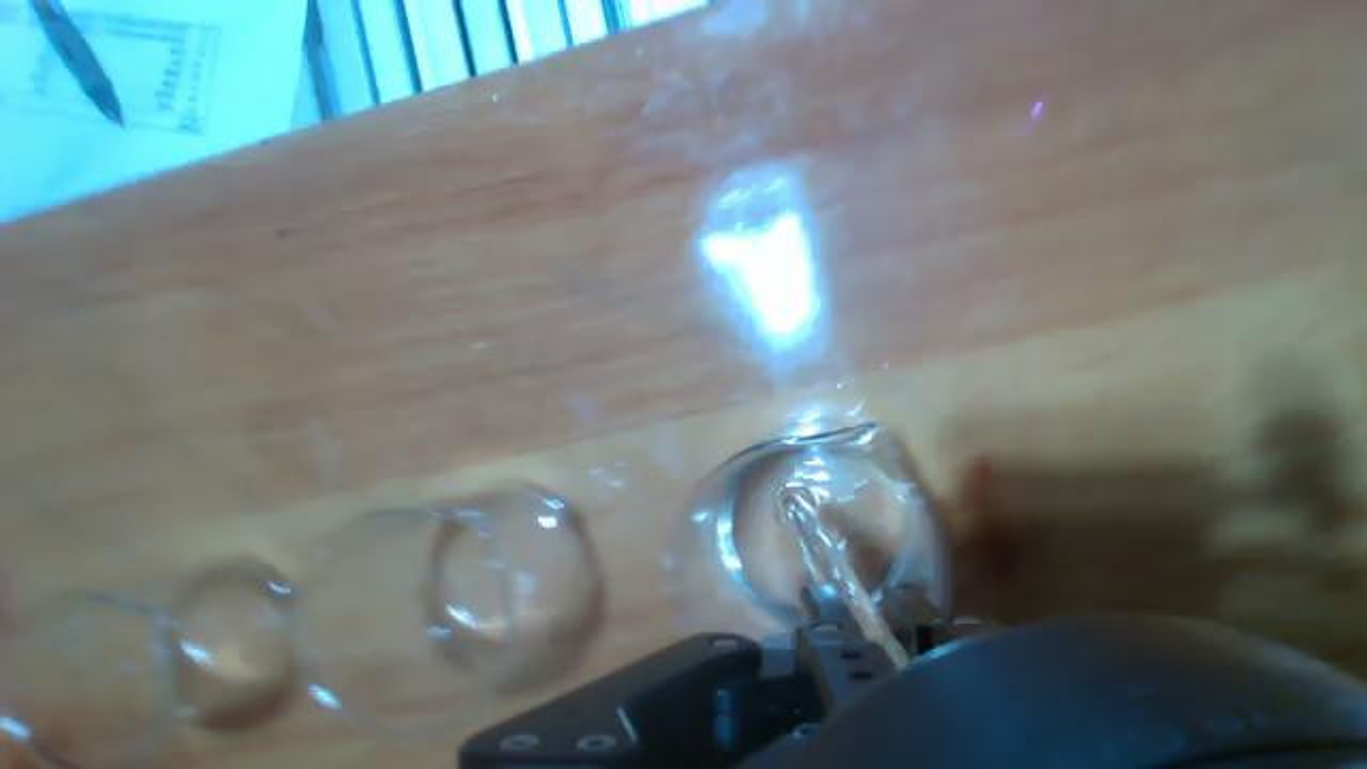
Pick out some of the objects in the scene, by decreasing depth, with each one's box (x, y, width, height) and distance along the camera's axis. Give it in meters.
clear glass cup: [0, 592, 175, 177]; 0.461 m
dark pen: [30, 0, 94, 126]; 0.457 m
white paper sheet: [0, 0, 305, 222]; 0.447 m
clear glass cup: [297, 487, 305, 254]; 0.436 m
clear glass cup: [664, 425, 286, 212]; 0.395 m

